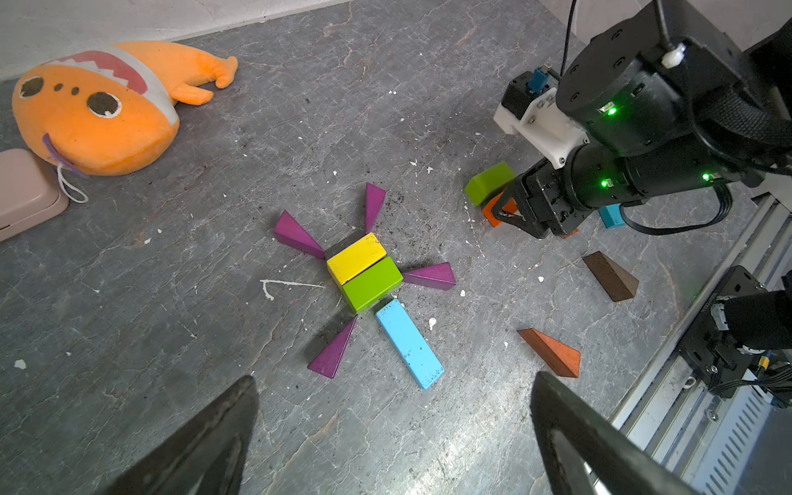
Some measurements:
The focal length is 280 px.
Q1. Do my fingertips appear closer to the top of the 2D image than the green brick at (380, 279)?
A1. no

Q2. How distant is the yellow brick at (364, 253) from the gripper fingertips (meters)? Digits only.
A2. 0.209

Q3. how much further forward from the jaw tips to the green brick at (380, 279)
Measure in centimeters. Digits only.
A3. 17.9

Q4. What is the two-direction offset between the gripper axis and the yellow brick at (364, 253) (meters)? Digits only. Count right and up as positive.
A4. -0.032, -0.062

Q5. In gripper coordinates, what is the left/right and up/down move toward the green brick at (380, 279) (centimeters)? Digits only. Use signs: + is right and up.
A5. -1.4, -8.1

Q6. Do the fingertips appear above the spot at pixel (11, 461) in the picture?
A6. yes

